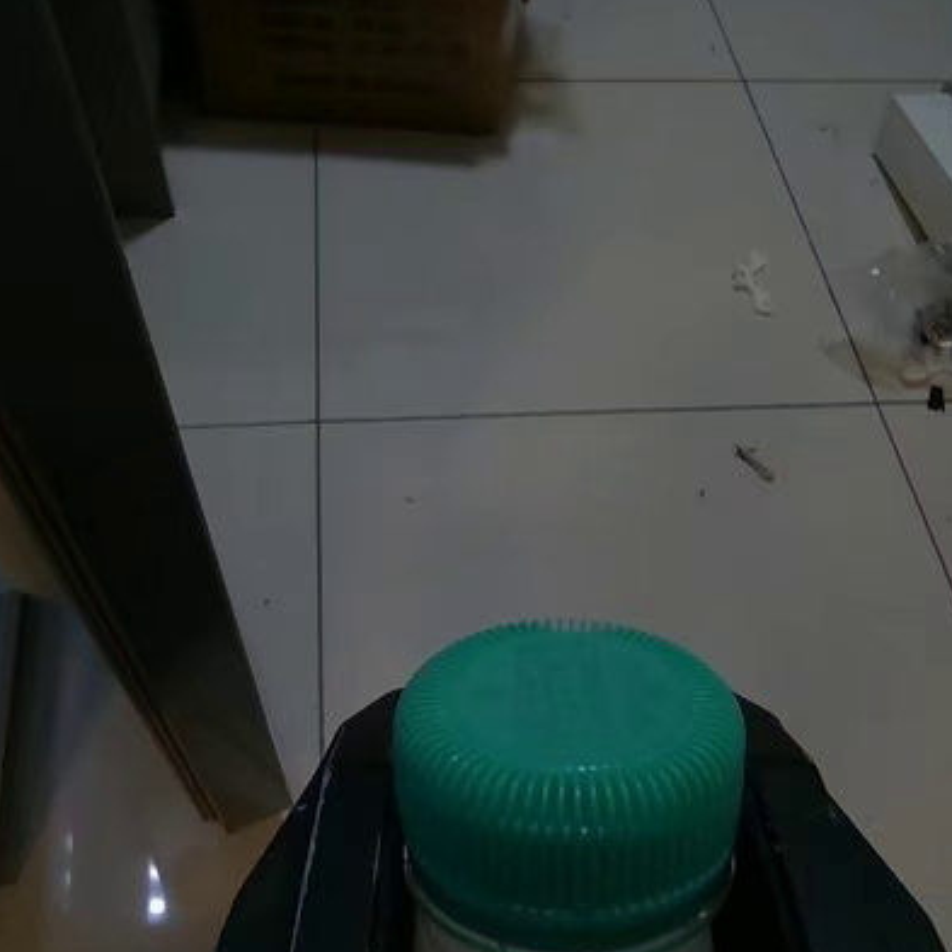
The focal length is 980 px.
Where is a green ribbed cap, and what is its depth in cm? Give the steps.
Location: (570, 754)
Endpoints: (396, 788), (740, 788)
Size in the image = 740 − 396 = 344 px
Real size ≈ 2.4 cm
Distance = focal length × real size ÷ size in the image = 980 × 2.4 ÷ 344 = 6.8 cm
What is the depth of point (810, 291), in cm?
94.4
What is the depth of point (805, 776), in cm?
8.1
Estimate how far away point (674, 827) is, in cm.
6.5
